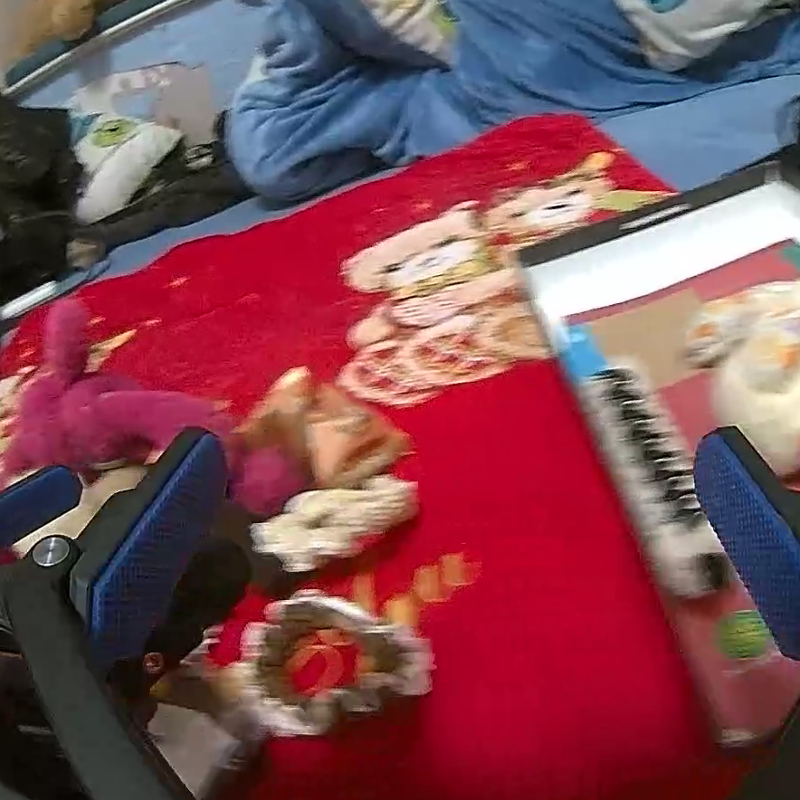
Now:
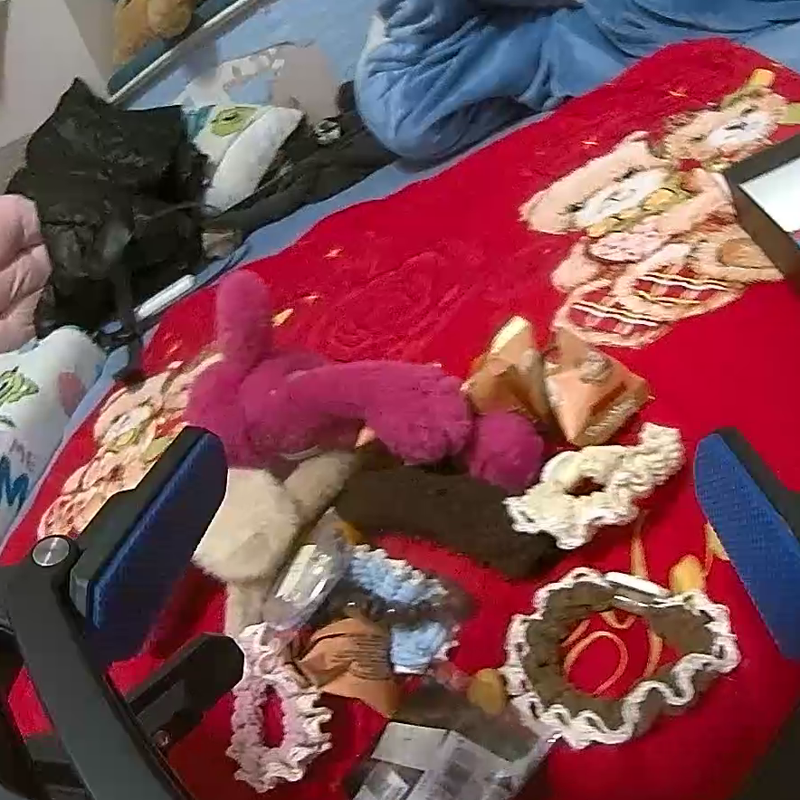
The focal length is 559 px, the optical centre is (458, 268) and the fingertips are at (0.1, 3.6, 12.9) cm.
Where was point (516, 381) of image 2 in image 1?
[277, 424]
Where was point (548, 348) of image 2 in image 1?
[315, 399]
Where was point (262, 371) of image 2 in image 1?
[79, 388]
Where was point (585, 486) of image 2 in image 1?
[322, 521]
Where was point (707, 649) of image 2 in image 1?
[396, 672]
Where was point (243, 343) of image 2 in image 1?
[64, 362]
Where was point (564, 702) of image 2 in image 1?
[283, 698]
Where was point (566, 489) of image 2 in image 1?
[307, 521]
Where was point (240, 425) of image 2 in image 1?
[58, 433]
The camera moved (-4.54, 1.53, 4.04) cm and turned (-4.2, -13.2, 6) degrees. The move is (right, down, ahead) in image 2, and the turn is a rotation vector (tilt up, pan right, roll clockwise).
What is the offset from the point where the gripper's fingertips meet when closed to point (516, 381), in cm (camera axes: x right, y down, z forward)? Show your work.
Match in image 1: (277, 424)
Lens distortion: too large to triangulate
Depth ≈ 23.6 cm
Right of the camera = (x - centre x) · depth / focal length = (516 - 458) · 23.6 / 559 = 2.4 cm
Down from the camera = (y - centre y) · depth / focal length = (381 - 268) · 23.6 / 559 = 4.8 cm
From the fingertips = (right, down, depth) - fingertips = (2.4, 4.8, 23.6) - (0.1, 3.6, 12.9) = (2.3, 1.2, 10.7) cm
Between the fingers? no
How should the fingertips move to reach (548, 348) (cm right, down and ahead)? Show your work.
Match in image 1: (315, 399)
Lens distortion: too large to triangulate
Depth ≈ 25.6 cm
Right of the camera ≈ 4.2 cm
Down from the camera ≈ 3.8 cm
From the fingertips = (right, down, depth) - fingertips = (4.2, 3.8, 25.6) - (0.1, 3.6, 12.9) = (4.1, 0.2, 12.7) cm
Between the fingers? no
